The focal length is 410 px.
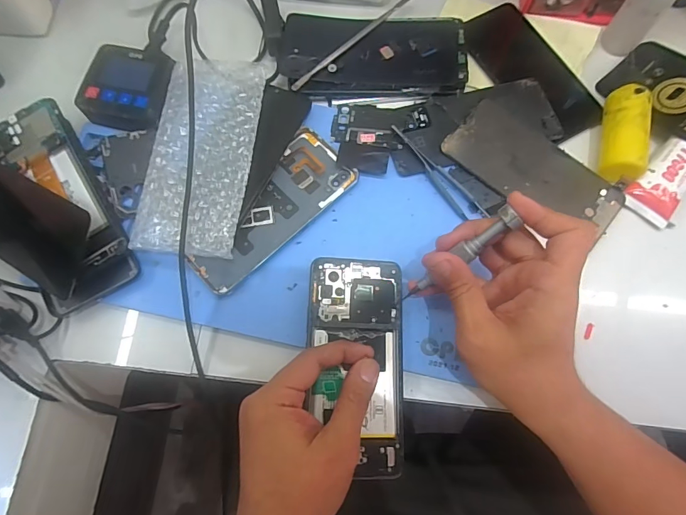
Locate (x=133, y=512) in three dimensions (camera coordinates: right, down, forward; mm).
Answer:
(-523, 641, 1009)

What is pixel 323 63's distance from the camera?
0.390 m

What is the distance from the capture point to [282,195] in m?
0.359

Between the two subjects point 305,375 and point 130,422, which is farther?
point 130,422

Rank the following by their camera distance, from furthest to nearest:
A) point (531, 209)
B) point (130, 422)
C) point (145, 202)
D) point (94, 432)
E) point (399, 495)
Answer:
point (130, 422)
point (399, 495)
point (94, 432)
point (145, 202)
point (531, 209)

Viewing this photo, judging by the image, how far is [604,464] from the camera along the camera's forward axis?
0.802 ft

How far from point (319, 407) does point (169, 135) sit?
0.821 feet

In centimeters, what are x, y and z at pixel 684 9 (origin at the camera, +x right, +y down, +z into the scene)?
(36.7, -26.6, 43.9)

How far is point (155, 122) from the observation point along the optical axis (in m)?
0.355

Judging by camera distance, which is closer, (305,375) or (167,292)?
(305,375)

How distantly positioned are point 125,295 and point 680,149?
1.607 feet

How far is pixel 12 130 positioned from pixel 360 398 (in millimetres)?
363

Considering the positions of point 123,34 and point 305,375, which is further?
point 123,34

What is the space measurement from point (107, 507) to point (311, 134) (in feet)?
3.534

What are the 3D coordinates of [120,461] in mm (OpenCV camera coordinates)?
(-549, 506, 1000)

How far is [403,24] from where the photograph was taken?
1.326 ft

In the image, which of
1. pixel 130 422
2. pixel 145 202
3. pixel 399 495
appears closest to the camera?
pixel 145 202

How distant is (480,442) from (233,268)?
37.9cm

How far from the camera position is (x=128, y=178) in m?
0.353

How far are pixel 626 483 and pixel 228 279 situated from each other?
31.0 cm

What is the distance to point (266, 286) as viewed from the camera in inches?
13.14

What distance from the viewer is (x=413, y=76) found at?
0.390 metres

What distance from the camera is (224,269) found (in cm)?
33.8
